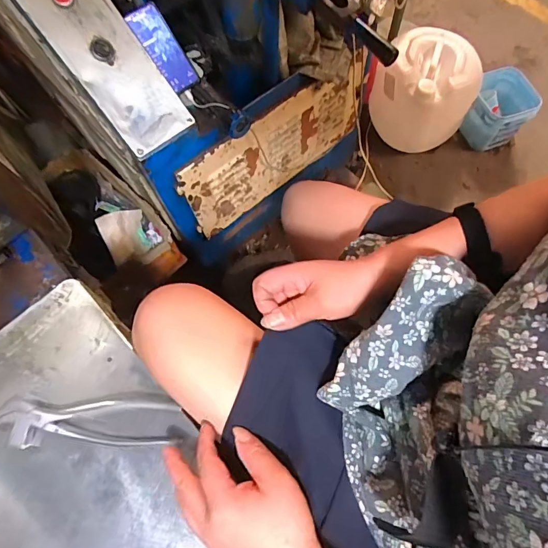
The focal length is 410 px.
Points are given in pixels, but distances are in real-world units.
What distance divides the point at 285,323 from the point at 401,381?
0.393ft

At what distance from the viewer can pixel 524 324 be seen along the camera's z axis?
0.811ft

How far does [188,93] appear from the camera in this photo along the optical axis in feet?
2.691

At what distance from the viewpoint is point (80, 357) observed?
0.495 meters

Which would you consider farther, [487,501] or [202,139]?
[202,139]

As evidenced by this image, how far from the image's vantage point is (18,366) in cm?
50.3

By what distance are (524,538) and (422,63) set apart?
4.512 ft

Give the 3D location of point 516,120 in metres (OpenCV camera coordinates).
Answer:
(0.862, -0.546, 1.342)

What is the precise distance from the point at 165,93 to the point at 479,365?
707 mm

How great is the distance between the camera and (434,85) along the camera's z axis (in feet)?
3.880

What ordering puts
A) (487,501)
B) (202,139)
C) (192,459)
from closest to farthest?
(487,501) → (192,459) → (202,139)

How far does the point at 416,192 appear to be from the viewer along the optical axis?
150.3 centimetres

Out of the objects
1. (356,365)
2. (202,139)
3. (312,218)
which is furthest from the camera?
(202,139)

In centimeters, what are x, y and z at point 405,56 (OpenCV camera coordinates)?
(41.8, -69.4, 122.1)

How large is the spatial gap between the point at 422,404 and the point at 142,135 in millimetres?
649

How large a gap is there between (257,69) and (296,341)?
0.662 m

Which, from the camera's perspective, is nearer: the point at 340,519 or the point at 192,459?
the point at 340,519

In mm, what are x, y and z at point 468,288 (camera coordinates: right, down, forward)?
(160, 11, 326)

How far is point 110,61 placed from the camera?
69.8 centimetres

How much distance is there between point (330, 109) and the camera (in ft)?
3.388

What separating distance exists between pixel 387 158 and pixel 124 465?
137.0 cm

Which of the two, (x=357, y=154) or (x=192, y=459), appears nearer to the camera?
(x=192, y=459)

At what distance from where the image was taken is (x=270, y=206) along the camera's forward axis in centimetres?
126.4
